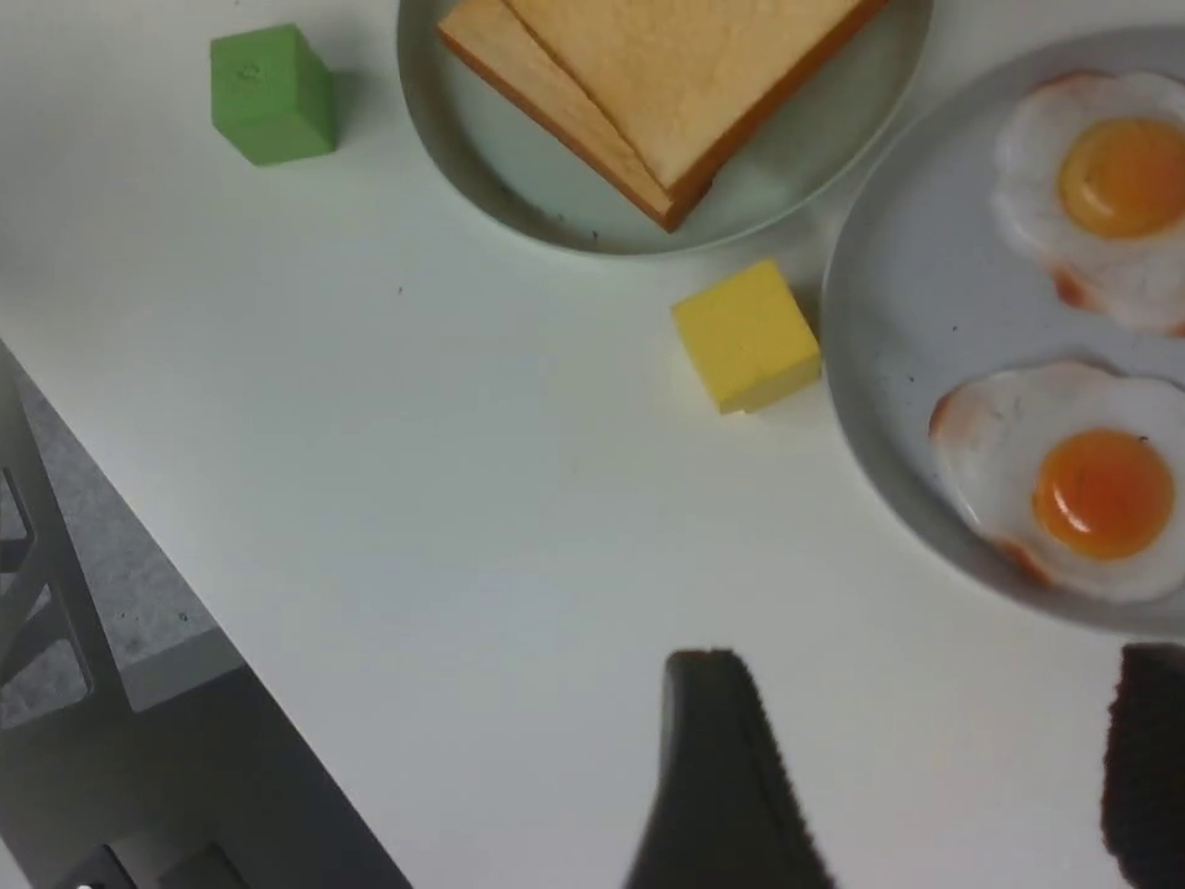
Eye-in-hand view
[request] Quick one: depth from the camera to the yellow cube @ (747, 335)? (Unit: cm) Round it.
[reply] 35 cm.
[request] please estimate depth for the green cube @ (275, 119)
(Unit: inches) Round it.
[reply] 16 in.
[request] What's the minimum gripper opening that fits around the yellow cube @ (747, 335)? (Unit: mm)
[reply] 35 mm.
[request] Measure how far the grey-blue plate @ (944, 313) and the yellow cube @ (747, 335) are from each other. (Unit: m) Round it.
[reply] 0.07 m.
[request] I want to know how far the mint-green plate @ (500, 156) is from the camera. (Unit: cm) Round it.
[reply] 42 cm.
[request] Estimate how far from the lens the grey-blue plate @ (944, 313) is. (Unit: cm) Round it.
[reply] 37 cm.
